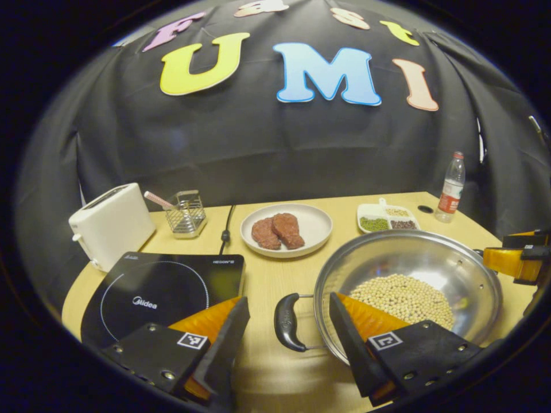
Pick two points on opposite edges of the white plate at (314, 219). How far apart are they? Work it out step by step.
Physical size ~ 20.7 cm
Opposite edges: (240, 230), (330, 230)
Apparent size = 330 - 240 = 90 px
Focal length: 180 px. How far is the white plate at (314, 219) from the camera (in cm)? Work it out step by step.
Depth = focal length * physical size / apparent size = 180 * 20.7 / 90 = 41.4 cm
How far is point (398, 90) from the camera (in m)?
0.44
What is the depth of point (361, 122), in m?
0.51
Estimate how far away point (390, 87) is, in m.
0.43
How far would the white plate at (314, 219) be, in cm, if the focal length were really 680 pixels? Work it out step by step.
Depth = focal length * physical size / apparent size = 680 * 20.7 / 90 = 156.4 cm
